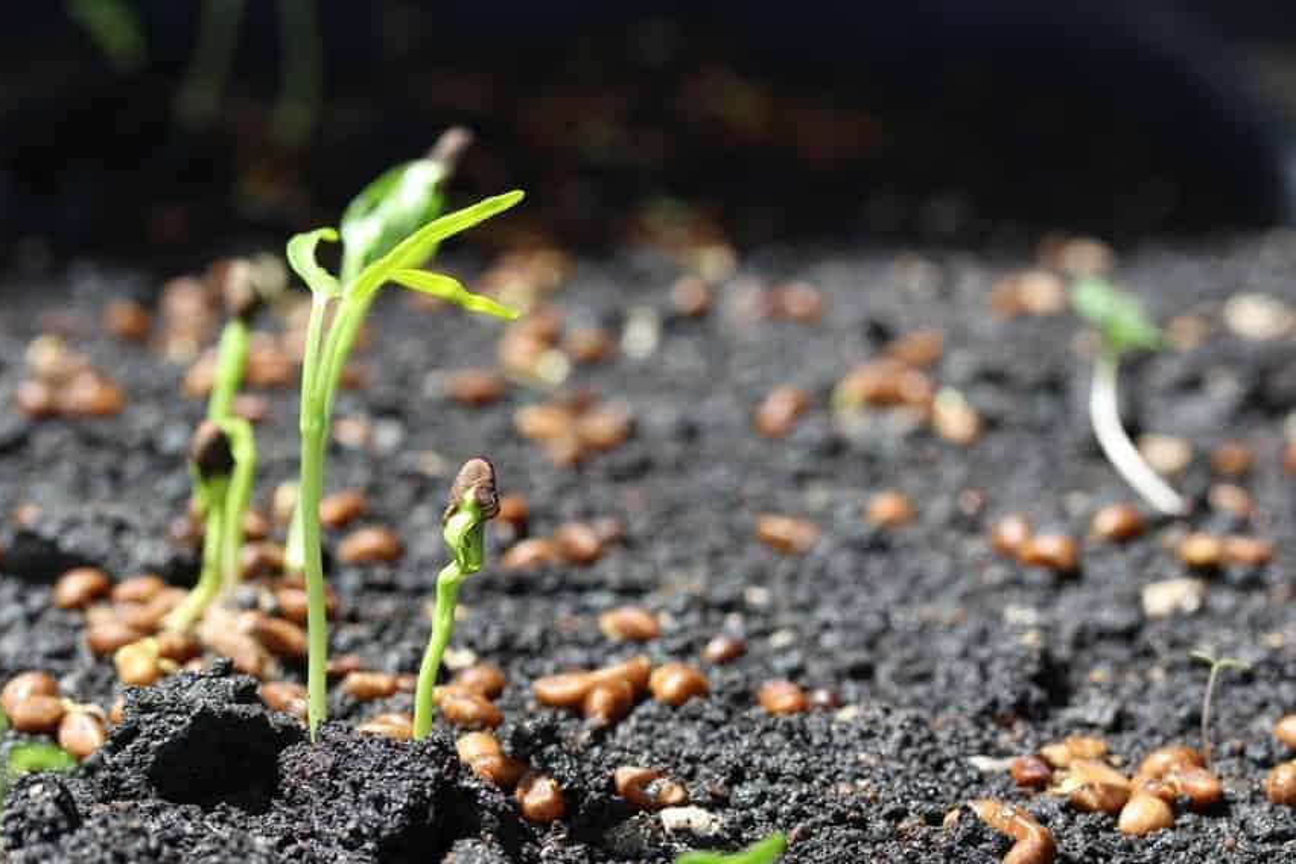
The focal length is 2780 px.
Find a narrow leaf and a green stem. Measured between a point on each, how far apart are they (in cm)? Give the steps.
Narrow leaf: at (452, 292), depth ≈ 24.6 cm
Green stem: at (435, 647), depth ≈ 25.8 cm
Difference in the image plane ≈ 3.2 cm
Depth difference = 25.8 - 24.6 = 1.2 cm
Distance = √(difference in the image plane² + depth difference²) = √(3.2² + 1.2²) = 3.4 cm
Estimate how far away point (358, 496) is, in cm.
32.9
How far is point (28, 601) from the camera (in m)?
0.30
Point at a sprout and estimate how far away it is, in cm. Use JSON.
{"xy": [365, 270], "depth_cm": 24.5}
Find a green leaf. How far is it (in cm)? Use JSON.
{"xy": [428, 242], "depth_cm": 24.2}
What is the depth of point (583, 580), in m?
0.32
